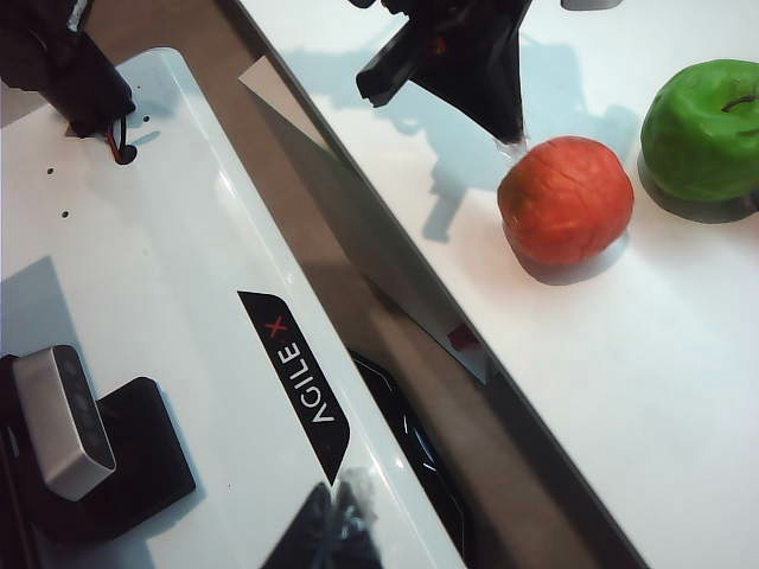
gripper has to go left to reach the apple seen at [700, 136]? Nope
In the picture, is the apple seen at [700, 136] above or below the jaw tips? The apple seen at [700, 136] appears above the jaw tips in the picture.
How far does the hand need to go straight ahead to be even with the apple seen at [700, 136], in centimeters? Roughly 23.2 cm ahead of the tips.
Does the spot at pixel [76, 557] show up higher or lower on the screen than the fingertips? The spot at pixel [76, 557] is lower in the picture.
